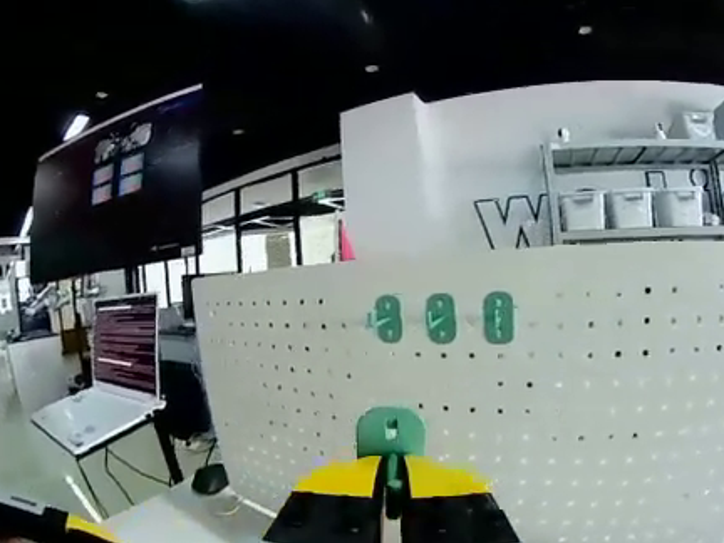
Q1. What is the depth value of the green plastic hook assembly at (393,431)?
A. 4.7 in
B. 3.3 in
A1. A

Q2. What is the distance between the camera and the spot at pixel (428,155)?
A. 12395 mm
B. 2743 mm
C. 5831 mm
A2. B

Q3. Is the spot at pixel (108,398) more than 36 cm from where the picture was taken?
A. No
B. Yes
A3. B

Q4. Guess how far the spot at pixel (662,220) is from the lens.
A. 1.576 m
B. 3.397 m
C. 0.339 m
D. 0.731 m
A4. A

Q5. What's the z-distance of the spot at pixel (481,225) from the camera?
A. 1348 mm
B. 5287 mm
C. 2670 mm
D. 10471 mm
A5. C

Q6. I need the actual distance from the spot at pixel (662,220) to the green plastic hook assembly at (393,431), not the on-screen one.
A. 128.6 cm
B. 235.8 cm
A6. B

